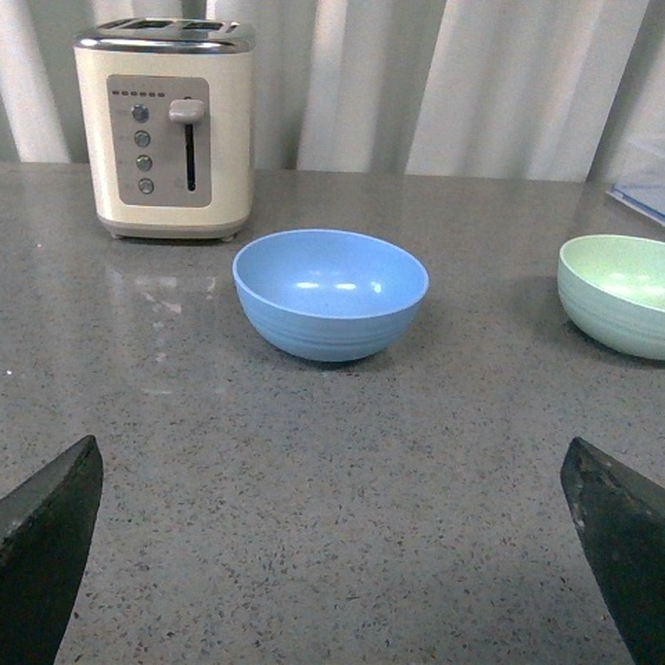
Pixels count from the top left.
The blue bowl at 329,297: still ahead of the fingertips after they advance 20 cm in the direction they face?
Yes.

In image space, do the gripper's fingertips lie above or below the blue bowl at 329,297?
Below.

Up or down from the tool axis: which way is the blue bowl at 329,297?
Down.

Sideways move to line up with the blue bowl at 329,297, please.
Right: 35 mm.

